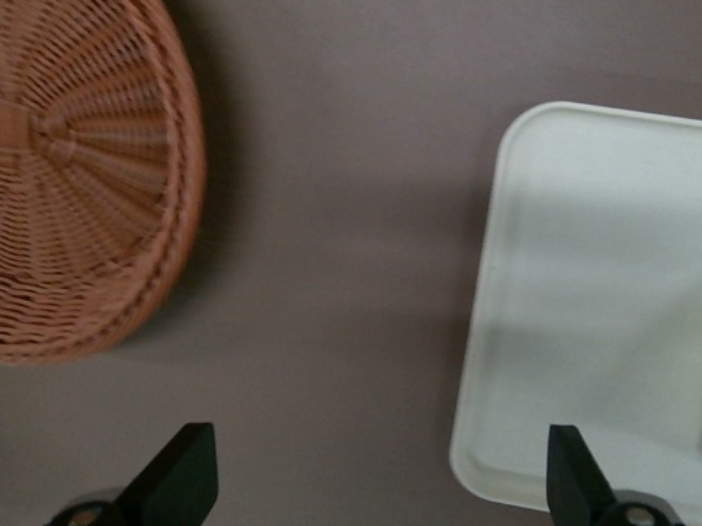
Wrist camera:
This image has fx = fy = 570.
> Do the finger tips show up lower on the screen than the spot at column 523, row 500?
no
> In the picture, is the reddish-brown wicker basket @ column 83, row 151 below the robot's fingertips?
no
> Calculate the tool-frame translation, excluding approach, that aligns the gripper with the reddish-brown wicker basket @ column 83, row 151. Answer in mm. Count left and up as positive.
[203, 81]
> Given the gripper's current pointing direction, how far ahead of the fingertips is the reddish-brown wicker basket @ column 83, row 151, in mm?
205
